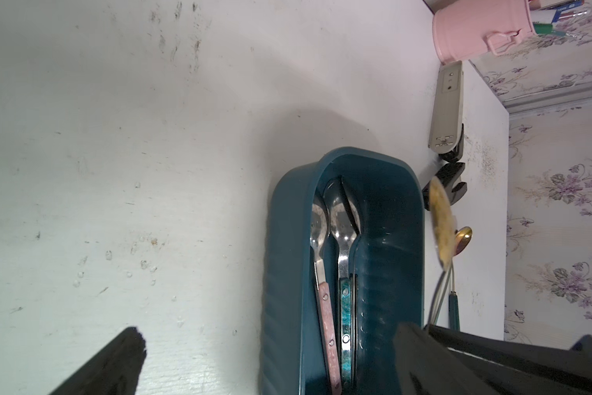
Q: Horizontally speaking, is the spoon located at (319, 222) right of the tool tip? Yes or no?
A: Yes.
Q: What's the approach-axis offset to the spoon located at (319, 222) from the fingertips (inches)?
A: 6
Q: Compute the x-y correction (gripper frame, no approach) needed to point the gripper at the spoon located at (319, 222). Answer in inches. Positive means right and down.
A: [2, 2]
